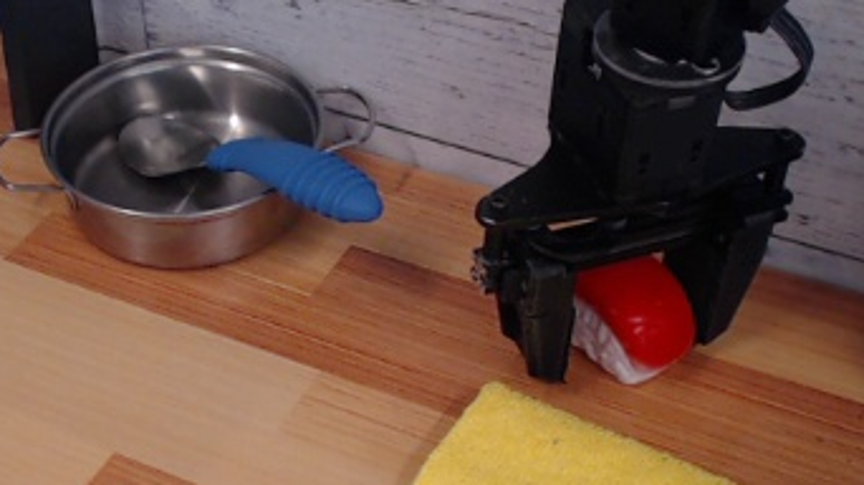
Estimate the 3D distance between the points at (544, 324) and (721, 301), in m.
0.063
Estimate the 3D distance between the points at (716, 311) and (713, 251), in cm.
2.0
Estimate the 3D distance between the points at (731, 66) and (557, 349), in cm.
10.2
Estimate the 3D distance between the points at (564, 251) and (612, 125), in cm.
4.1
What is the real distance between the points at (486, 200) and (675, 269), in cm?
9.2
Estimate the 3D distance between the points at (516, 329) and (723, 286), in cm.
6.4
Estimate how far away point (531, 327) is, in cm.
45.4
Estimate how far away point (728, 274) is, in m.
0.466
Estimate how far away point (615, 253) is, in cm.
45.6
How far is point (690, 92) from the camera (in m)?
0.400
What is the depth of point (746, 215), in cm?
45.5
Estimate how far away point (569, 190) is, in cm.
43.8
